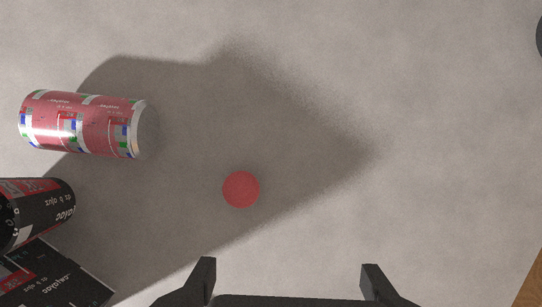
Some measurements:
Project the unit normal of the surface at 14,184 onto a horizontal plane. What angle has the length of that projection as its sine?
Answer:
Approximately 84°.
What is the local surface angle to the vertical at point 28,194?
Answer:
Approximately 6°.
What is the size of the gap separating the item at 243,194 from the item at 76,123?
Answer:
Approximately 88 millimeters.
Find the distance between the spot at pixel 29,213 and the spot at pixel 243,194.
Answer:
Approximately 207 millimeters.
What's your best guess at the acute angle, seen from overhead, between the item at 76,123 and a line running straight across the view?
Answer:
Approximately 6°.
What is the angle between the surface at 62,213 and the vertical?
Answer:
Approximately 7°.
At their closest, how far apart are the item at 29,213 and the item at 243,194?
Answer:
Approximately 182 millimeters.
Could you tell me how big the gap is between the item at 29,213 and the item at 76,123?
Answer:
Approximately 33 millimeters.
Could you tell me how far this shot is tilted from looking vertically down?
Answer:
Approximately 2°.
